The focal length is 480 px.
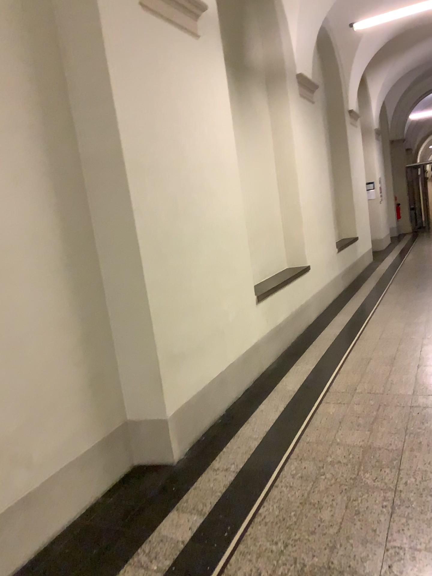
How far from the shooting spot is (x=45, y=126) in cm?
251

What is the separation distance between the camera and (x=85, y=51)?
2670mm

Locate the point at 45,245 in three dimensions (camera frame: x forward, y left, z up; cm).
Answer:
(246, 87, 19)

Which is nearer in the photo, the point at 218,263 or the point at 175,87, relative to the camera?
the point at 175,87

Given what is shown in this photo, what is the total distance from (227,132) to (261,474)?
271 cm

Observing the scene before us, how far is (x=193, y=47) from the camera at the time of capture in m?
3.55

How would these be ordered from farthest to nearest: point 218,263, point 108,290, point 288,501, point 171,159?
point 218,263 > point 171,159 > point 108,290 > point 288,501

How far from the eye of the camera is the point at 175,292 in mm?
3133

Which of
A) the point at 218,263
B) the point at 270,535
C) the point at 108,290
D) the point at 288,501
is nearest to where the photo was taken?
the point at 270,535

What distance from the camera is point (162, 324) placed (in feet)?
9.77

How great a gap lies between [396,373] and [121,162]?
104 inches

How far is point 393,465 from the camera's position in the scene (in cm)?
253

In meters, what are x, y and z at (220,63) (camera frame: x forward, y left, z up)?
(4.07, -0.05, 1.86)

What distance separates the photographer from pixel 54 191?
2545mm

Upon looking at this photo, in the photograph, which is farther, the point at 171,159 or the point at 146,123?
the point at 171,159

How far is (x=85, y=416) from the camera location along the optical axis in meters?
2.67

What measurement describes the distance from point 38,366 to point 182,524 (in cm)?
104

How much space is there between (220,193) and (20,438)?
234 cm

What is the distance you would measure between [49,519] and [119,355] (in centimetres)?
95

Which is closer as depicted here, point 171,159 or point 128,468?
point 128,468

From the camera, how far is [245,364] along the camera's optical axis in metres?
4.03

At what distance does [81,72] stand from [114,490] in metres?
2.37

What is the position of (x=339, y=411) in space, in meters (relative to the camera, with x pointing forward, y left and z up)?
(3.28, -0.85, -0.89)
